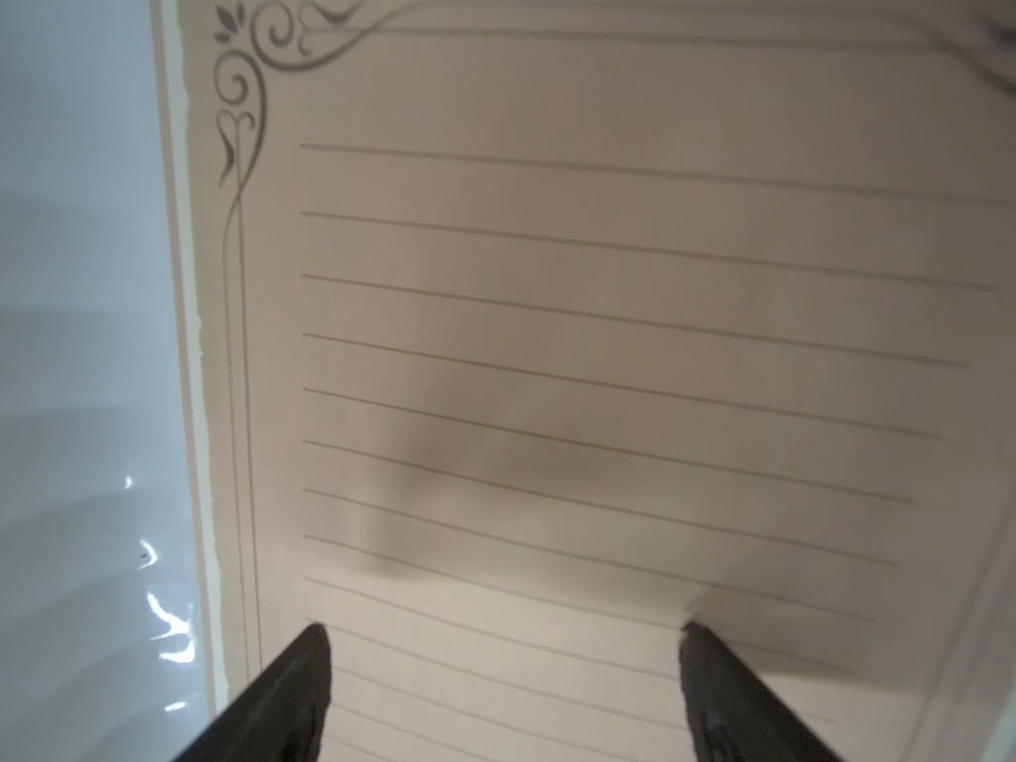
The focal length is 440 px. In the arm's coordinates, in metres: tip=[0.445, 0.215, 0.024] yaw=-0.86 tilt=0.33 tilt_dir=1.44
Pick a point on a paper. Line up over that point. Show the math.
Paper: pixel (666, 302)
Going straight down, the gripper lands at: (512, 617)
Error right in the image ≈ 0.028 m
Error up in the image ≈ 0.068 m
Image right, in the arm's axes = (cos(yaw), sin(yaw)) = (cos(-0.86), sin(-0.86)) = (0.652, -0.758)
Image up, in the arm's axes = (-sin(yaw), cos(yaw)) = (0.758, 0.652)
Move = error right × image right + error up × image up = 0.028 × (0.652, -0.758) + 0.068 × (0.758, 0.652) = (0.070, 0.023) m
Target = tip + move = (0.445, 0.215) + (0.070, 0.023) = (0.515, 0.238) m
Distance to move = √(0.070² + 0.023²) = 0.074 m
Lined up before the move (within 0.02 m)? 0.074 ≥ 0.02, so no
